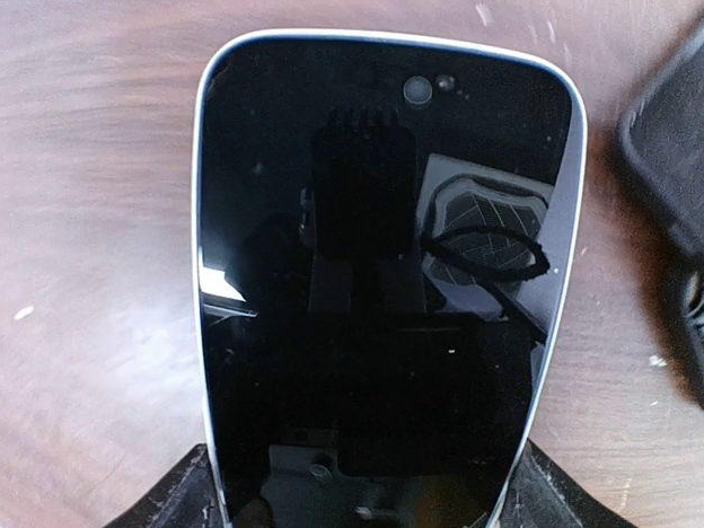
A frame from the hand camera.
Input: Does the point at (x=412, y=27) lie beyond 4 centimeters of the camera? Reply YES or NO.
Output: YES
